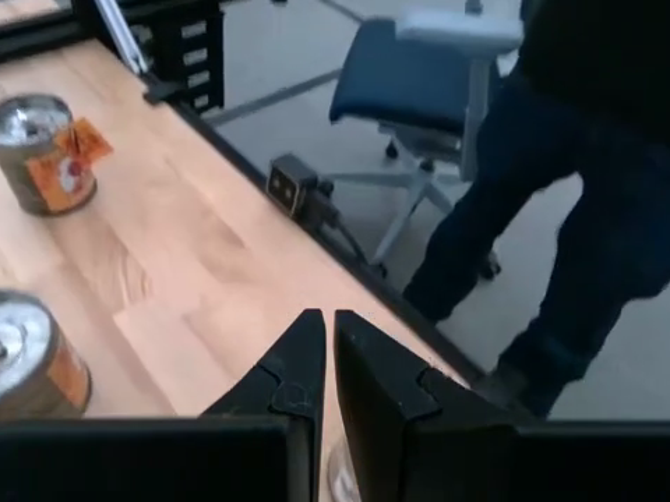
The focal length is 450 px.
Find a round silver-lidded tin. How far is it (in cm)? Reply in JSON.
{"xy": [24, 120], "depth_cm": 39.7}
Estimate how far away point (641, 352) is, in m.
1.359
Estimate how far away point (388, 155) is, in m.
1.860
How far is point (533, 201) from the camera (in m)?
1.752
